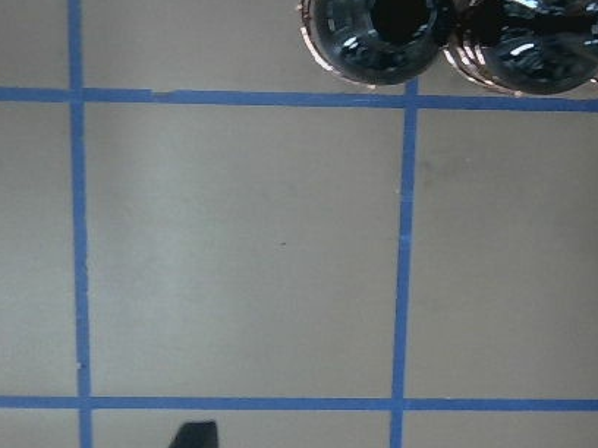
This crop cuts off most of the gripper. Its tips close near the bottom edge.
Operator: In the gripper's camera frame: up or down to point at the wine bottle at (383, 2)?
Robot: up
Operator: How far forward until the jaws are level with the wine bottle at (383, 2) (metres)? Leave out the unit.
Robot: 0.092
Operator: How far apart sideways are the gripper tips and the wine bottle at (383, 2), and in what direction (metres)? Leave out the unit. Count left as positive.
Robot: 0.008
